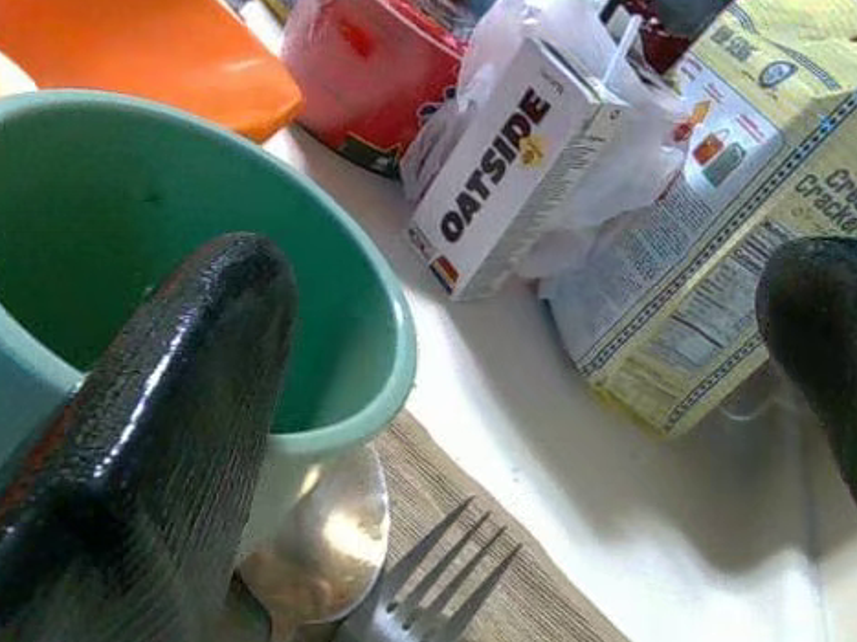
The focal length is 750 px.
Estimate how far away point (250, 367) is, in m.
0.08
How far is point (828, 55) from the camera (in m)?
0.34
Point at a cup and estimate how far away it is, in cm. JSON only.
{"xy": [61, 200], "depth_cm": 14.3}
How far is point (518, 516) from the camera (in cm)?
26.1
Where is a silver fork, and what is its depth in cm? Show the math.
Pixel: (391, 633)
Opposite edges: (385, 571), (461, 632)
Span in the image = sqrt((461 - 385)^2 + (632 - 571)^2) = 97 px
Physical span ≈ 2.6 cm
Distance = focal length * physical span / span in the image = 750 * 2.6 / 97 = 20.1 cm
